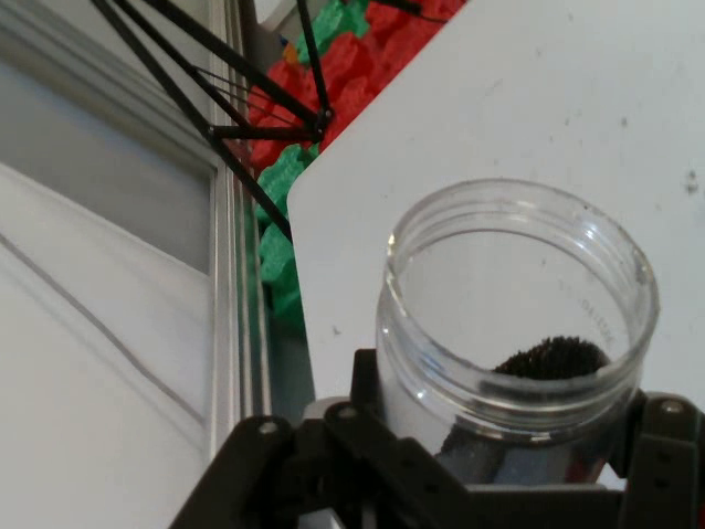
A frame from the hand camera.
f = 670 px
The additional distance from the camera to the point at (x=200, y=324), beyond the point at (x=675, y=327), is 49.6 centimeters.
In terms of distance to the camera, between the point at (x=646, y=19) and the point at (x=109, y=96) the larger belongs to the point at (x=109, y=96).
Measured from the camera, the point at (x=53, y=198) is 85.9 centimeters away.
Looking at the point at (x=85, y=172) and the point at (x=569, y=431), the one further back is the point at (x=85, y=172).
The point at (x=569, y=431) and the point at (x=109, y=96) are 104.3 centimeters apart.
